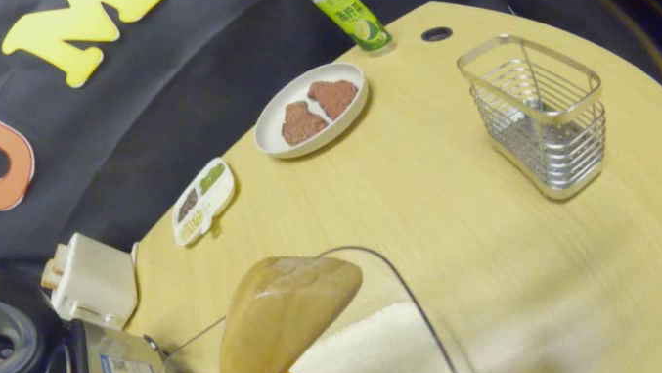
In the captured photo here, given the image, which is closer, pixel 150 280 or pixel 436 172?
pixel 436 172

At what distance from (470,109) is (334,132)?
0.585 feet

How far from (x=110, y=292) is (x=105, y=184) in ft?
1.114

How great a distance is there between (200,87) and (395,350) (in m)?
0.656

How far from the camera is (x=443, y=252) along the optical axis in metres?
0.250

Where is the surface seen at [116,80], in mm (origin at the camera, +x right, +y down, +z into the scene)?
(-434, -295, 541)

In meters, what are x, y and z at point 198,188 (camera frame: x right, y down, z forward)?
(-0.252, -0.001, 0.571)

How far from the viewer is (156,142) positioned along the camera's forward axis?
64.0cm

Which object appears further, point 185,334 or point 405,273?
point 185,334

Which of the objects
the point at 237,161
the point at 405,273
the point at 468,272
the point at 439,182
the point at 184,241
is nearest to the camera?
the point at 468,272

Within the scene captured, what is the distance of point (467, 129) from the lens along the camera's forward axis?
310mm

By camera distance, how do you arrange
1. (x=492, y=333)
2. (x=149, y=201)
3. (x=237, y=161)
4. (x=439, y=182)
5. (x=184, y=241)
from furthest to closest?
(x=149, y=201) → (x=237, y=161) → (x=184, y=241) → (x=439, y=182) → (x=492, y=333)

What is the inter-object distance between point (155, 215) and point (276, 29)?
604mm

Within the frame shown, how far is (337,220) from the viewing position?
0.341 meters

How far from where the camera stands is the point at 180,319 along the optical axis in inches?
15.16

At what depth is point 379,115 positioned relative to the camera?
16.03 inches

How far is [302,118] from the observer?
0.489 meters

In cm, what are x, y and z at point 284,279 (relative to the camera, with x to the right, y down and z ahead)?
(-1.2, 2.8, 7.9)

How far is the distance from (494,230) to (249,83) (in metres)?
0.597

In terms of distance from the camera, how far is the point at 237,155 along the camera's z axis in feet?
1.892

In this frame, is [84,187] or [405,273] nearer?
[405,273]

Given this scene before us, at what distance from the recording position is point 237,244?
0.417 metres

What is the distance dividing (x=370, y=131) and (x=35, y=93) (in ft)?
2.355
